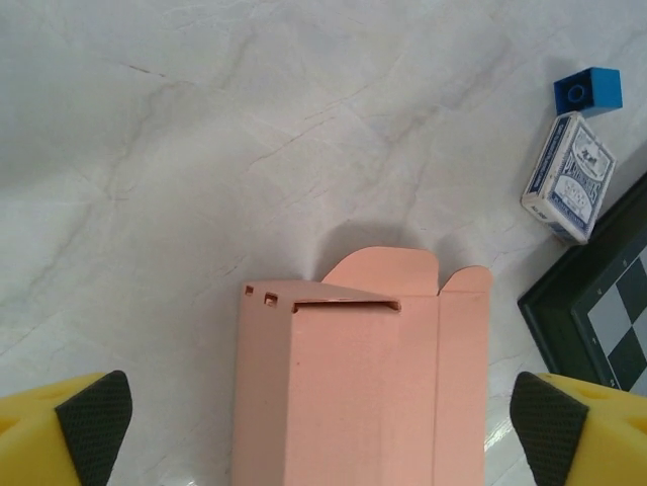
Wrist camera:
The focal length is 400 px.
[request] Taking rightward in the camera view as positive, is the sideways position of the blue block at (x=591, y=91) minus that of the gripper positive or negative?
[reply] Positive.
[request] If I draw an arrow from the gripper to the blue block at (x=591, y=91), does it point left or right?
[reply] Right.
